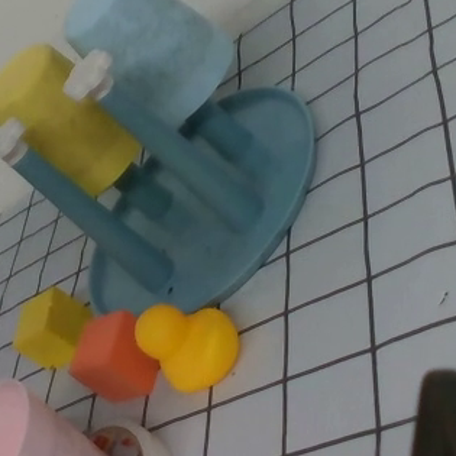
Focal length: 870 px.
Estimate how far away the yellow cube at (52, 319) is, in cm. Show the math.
True size ≈ 4.8 cm
Opposite edges: (33, 360), (66, 293)
Size in pixels = √((66 − 33)² + (360 − 293)²) = 75 px
Depth = focal length × true size / size in pixels = 870 × 4.8 / 75 = 55.7 cm
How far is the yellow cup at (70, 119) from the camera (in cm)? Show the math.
True size ≈ 10.2 cm
Opposite edges: (3, 69), (129, 164)
Size in pixels = √((129 − 3)² + (164 − 69)²) = 158 px
Depth = focal length × true size / size in pixels = 870 × 10.2 / 158 = 56.2 cm
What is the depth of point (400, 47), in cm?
47.1
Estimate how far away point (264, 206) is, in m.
0.469
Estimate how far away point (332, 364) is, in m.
0.377
